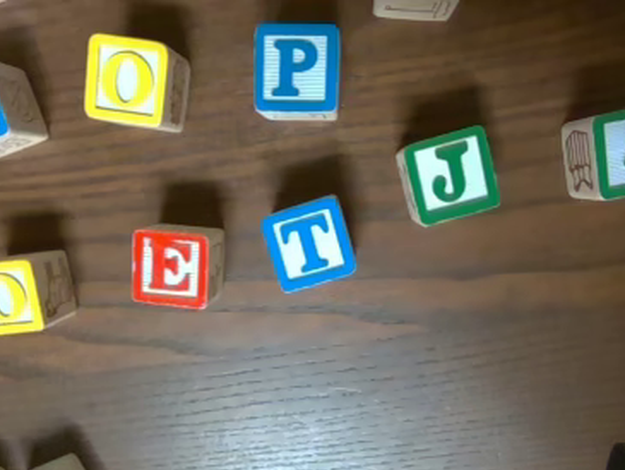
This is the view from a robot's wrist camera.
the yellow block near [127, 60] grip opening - 30 mm.
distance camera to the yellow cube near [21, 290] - 224 mm.
